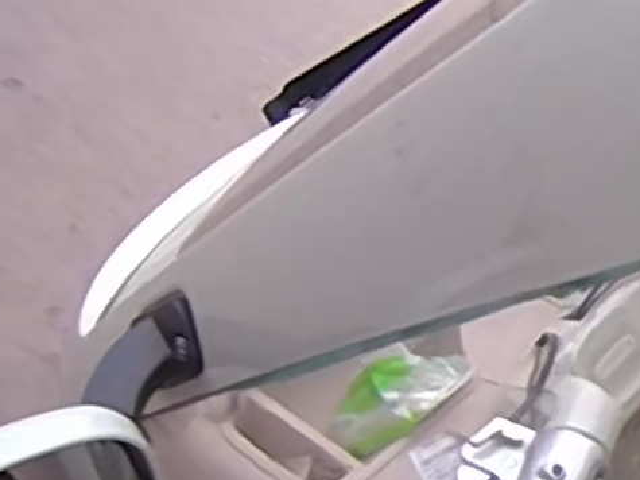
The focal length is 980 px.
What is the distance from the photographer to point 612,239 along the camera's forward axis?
23.6 cm

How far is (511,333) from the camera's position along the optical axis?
29.92 inches

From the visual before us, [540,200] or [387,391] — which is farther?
[387,391]

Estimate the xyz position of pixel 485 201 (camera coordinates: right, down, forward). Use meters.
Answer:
(0.047, -0.011, 0.275)

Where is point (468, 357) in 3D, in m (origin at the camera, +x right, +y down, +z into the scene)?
(0.116, 0.092, 0.760)

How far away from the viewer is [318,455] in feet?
2.39

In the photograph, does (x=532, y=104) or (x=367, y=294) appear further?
(x=367, y=294)

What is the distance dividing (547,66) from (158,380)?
1.022 feet

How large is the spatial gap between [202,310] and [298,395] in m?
0.30

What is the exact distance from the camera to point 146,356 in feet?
1.68

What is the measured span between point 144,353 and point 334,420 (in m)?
0.30

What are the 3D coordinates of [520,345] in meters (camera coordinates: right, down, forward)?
(0.158, 0.083, 0.762)

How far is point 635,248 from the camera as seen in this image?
0.755ft

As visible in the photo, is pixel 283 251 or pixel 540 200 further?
pixel 283 251

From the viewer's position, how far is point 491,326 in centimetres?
75.9

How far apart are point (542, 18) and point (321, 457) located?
533 millimetres

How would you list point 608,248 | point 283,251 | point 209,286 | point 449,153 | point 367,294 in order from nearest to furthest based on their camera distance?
point 608,248
point 449,153
point 367,294
point 283,251
point 209,286

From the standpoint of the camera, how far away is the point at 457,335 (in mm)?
757

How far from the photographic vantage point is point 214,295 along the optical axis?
1.583 ft

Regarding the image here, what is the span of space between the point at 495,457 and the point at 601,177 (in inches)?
16.12

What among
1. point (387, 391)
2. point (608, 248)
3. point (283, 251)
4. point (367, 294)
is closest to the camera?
point (608, 248)

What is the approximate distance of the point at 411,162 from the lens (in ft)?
0.99

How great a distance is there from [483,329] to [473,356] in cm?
2.2
